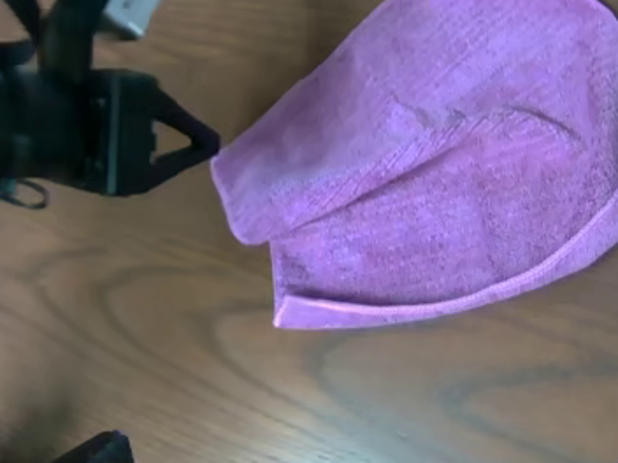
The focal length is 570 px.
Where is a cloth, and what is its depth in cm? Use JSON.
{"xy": [476, 146], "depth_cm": 38.4}
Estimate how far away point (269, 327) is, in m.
0.41
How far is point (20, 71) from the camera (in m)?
0.28
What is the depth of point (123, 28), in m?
0.30
